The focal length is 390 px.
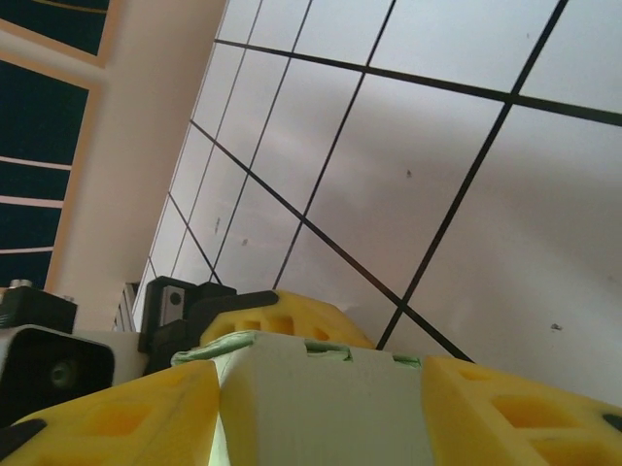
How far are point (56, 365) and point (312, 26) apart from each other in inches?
10.69

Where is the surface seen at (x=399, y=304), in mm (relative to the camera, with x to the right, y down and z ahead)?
(43, 32, 183)

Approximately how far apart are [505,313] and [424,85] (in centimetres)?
11.6

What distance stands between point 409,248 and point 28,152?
1.691 feet

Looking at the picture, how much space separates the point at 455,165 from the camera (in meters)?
0.17

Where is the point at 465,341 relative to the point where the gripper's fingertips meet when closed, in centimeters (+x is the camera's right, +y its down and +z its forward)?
(6.0, 0.8, 6.1)

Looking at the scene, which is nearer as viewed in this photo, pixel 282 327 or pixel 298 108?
pixel 282 327

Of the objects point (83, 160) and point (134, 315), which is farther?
point (134, 315)

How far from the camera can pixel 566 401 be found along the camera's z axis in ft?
0.22

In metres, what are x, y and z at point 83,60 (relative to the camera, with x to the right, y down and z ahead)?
(-0.278, -0.216, 0.465)

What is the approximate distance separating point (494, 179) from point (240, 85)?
0.29 meters

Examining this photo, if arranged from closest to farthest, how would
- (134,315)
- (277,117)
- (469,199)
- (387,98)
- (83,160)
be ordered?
(469,199), (387,98), (277,117), (83,160), (134,315)

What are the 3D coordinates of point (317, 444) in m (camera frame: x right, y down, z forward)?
(0.001, 0.047, 0.086)

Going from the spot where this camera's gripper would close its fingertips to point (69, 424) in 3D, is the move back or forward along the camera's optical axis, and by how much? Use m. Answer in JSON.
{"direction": "back", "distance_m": 0.030}

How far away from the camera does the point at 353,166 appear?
0.23 meters

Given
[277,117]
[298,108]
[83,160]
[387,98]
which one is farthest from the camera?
[83,160]

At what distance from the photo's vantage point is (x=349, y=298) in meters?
0.21

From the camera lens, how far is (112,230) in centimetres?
57.0

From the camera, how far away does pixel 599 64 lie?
0.13m

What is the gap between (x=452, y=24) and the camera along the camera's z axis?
18.3cm

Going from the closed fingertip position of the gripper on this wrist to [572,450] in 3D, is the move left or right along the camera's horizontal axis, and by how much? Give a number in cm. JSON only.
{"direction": "right", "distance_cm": 3.8}

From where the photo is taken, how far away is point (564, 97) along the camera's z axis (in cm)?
13.8

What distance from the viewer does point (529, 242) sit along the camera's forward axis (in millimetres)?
141

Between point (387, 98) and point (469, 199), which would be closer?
point (469, 199)

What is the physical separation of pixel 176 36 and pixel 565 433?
0.56m

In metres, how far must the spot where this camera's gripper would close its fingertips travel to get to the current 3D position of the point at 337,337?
0.05

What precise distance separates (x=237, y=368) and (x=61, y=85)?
52.0 centimetres
